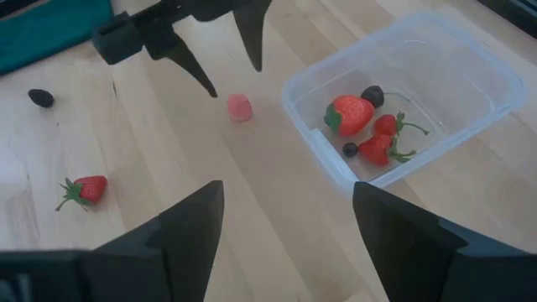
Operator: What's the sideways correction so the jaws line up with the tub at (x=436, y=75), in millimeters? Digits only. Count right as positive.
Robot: 168
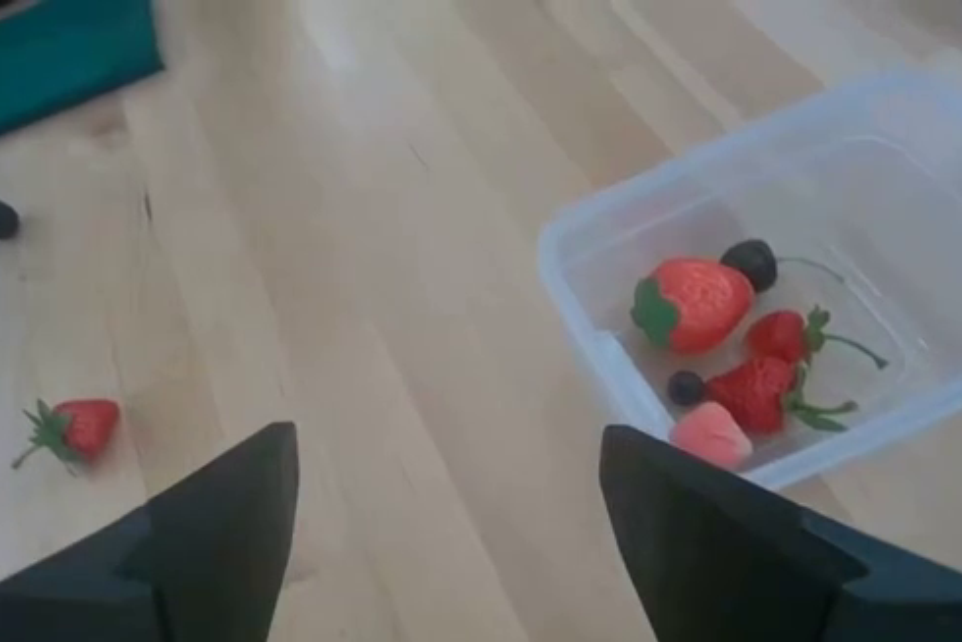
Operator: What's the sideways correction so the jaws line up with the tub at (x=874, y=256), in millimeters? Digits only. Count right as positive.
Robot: 216
